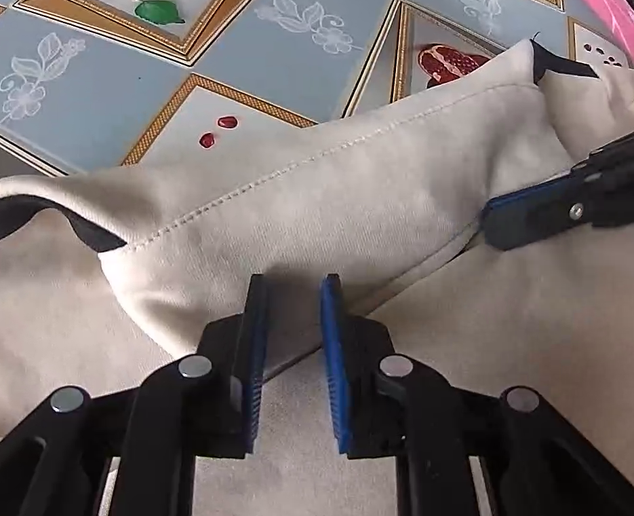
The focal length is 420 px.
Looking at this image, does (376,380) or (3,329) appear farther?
(3,329)

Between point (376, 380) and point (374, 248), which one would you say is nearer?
point (376, 380)

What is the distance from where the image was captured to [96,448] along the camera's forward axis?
66mm

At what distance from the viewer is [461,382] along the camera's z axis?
0.134 metres

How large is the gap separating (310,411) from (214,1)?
8.28 inches

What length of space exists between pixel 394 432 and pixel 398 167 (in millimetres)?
93

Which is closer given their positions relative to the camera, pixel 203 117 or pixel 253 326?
pixel 253 326

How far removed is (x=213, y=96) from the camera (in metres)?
0.170

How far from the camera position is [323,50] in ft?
0.642

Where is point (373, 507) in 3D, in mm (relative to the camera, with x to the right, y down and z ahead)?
(18, 79, 113)

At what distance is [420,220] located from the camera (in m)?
0.142

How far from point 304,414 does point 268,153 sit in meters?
0.084

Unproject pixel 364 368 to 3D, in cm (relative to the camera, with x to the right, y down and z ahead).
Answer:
(1.0, 2.4, 8.9)

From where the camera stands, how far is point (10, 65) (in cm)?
15.1

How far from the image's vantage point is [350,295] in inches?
5.32

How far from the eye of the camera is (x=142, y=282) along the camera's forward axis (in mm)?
110
